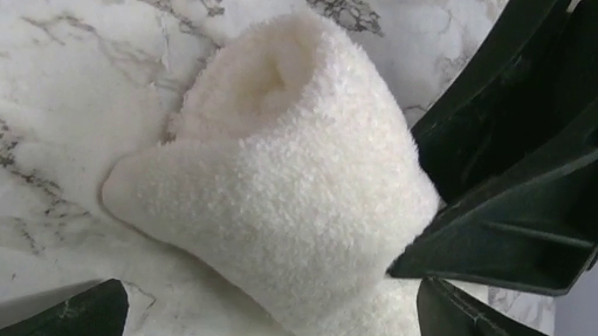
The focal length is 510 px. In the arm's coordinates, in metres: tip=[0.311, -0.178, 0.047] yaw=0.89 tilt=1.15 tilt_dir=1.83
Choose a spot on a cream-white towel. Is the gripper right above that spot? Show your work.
Cream-white towel: pixel (284, 190)
Spot straight below the gripper: (246, 286)
Gap right in the image ≈ -0.010 m, ignoring height (the point only appears right of the landing spot because of the viewpoint)
Gap up in the image ≈ 0.029 m
Image right, in the arm's axes = (cos(yaw), sin(yaw)) = (cos(0.89), sin(0.89)) = (0.629, 0.777)
Image up, in the arm's axes = (-sin(yaw), cos(yaw)) = (-0.777, 0.629)
Move = gap right · image right + gap up · image up = -0.010 · (0.629, 0.777) + 0.029 · (-0.777, 0.629) = (-0.029, 0.010) m
Goal = tip + move = (0.311, -0.178) + (-0.029, 0.010) = (0.282, -0.168) m
Distance to move = √((-0.029)² + 0.010²) = 0.031 m
Lined up (within 0.02 m)? 0.031 ≥ 0.02, so no
